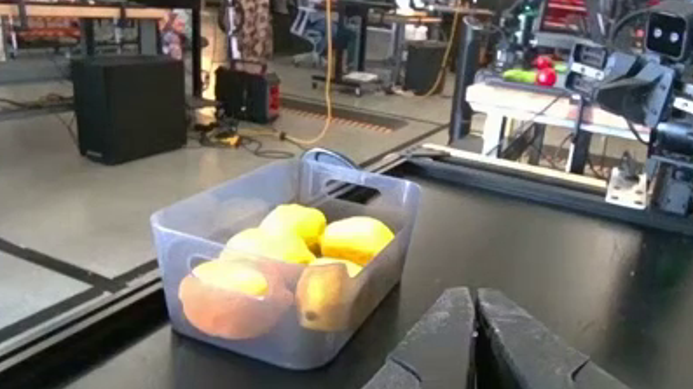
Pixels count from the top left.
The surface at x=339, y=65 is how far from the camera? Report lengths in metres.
I'd say 5.19 meters.
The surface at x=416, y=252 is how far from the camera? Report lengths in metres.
I'd say 0.54 meters.
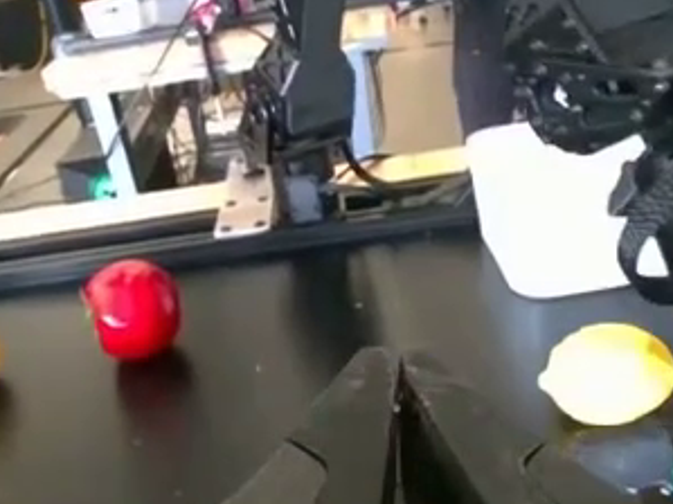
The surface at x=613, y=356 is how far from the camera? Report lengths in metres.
I'd say 0.38 meters.
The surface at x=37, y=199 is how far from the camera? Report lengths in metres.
I'd say 3.13 meters.
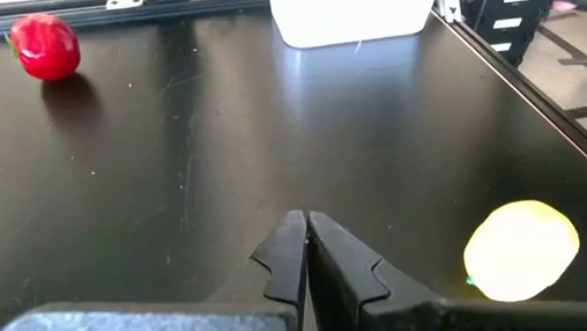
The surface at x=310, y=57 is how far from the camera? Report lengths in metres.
I'd say 0.43 meters.
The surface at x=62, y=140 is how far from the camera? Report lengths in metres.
I'd say 0.33 meters.
